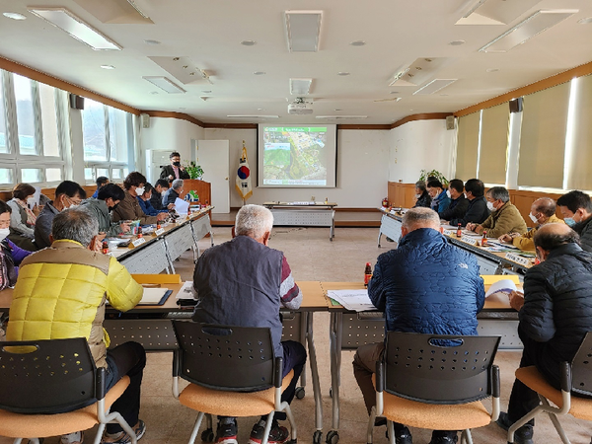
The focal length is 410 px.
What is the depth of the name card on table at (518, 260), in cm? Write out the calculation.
Opposite edges: (505, 253), (532, 264)
Actual size ≈ 23.9 cm
Size in pixels = √((532 - 505)² + (264 - 253)²) = 29 px
Distance from the camera = focal length × actual size / size in pixels = 410 × 23.9 / 29 = 337.9 cm
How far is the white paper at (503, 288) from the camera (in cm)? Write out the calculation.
Opposite edges: (485, 293), (517, 288)
Actual size ≈ 18.0 cm
Size in pixels = √((517 - 485)² + (293 - 288)²) = 32 px
Distance from the camera = focal length × actual size / size in pixels = 410 × 18.0 / 32 = 230.6 cm
